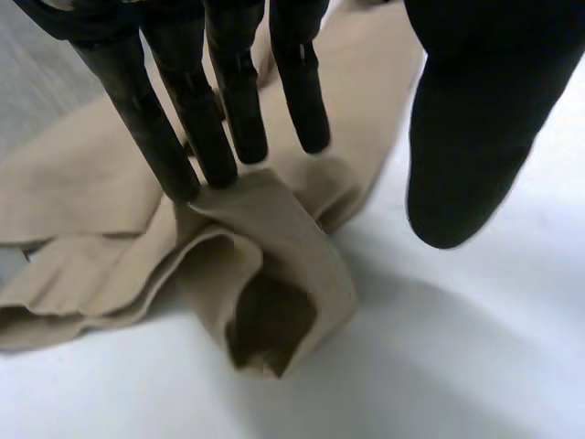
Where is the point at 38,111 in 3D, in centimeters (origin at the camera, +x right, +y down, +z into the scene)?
(-43.4, -19.0, 60.6)

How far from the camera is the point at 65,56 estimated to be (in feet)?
2.00

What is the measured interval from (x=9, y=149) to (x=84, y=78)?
174 millimetres

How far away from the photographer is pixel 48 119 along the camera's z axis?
0.62 meters

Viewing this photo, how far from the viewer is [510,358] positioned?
6.59 inches

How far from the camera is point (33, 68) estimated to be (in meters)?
0.59

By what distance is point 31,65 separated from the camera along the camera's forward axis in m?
0.58

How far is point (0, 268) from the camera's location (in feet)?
0.87

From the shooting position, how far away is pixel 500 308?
0.18 m

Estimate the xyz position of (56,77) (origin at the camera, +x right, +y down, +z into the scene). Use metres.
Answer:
(-0.406, -0.249, 0.609)

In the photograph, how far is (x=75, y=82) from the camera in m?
0.63

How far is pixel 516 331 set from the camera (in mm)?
174

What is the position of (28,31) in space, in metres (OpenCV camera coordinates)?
(-0.423, -0.306, 0.570)
